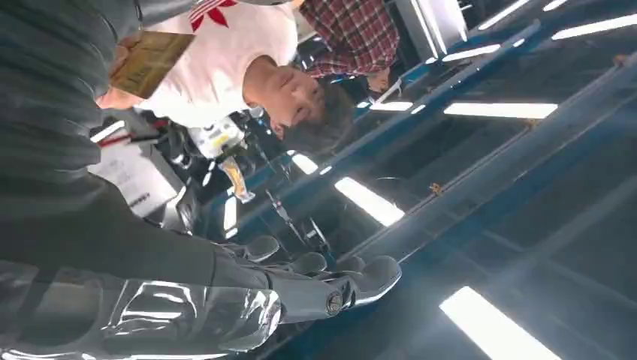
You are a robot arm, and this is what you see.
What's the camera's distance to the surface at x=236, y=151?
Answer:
2018 millimetres.
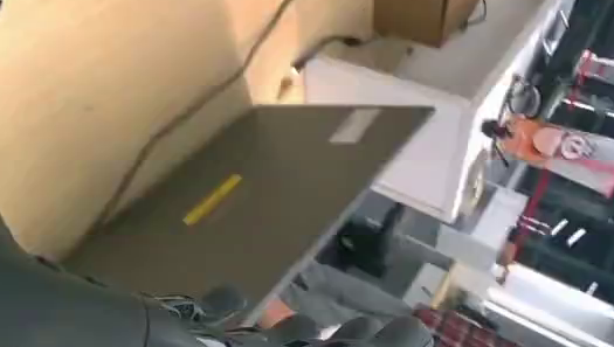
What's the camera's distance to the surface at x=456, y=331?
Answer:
2144 millimetres.
